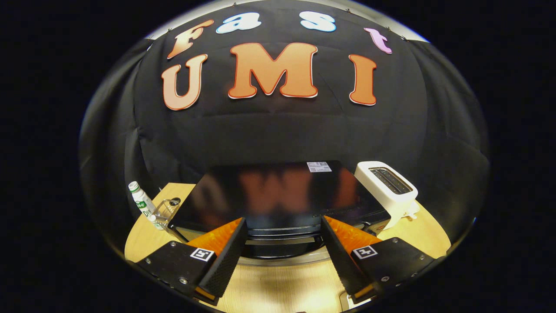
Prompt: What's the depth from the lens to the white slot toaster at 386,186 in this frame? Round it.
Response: 26 cm.

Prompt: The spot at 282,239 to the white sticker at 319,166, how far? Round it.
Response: 20 cm.

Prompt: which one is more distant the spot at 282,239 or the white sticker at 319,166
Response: The white sticker.

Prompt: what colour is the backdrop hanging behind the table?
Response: the backdrop is black.

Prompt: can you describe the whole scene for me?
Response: it's a fisheye view of a light wooden table with a big glossy dark box-like object in the middle, a plastic bottle on the left and a white appliance with a slotted top on the right. behind it is a dark cloth with large letters spelling 'fast umi'. two gripper fingers with orange parts and square markers reach in from the bottom.

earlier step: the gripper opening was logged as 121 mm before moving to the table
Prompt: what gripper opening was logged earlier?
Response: 121 mm

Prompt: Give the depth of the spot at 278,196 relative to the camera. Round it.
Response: 20 cm.

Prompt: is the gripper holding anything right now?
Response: no, nothing between the fingers

